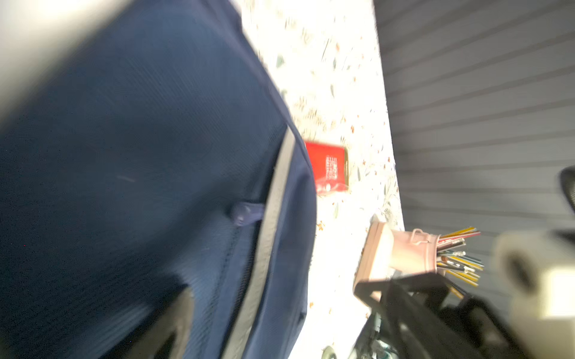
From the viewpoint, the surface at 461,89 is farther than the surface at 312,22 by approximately 15.2cm.
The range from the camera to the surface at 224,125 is 11.9cm.
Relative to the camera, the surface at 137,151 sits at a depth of 8.3cm.
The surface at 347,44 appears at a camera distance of 41.9cm.
